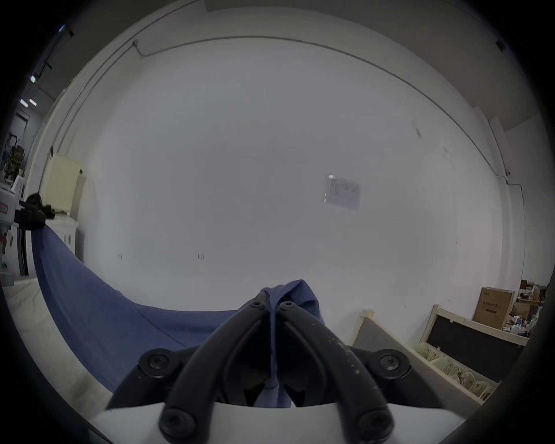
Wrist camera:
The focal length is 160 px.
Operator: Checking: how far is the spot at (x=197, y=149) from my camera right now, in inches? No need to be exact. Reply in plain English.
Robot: The z-distance from the camera to the spot at (x=197, y=149) is 33 in.
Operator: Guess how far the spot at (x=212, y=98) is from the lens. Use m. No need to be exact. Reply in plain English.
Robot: In this image, the depth of the spot at (x=212, y=98) is roughly 0.87 m.
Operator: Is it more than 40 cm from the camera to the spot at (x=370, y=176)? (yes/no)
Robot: yes
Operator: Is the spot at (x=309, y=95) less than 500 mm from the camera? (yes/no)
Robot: no
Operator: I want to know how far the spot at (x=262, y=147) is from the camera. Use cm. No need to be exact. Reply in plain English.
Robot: The spot at (x=262, y=147) has a depth from the camera of 86 cm.
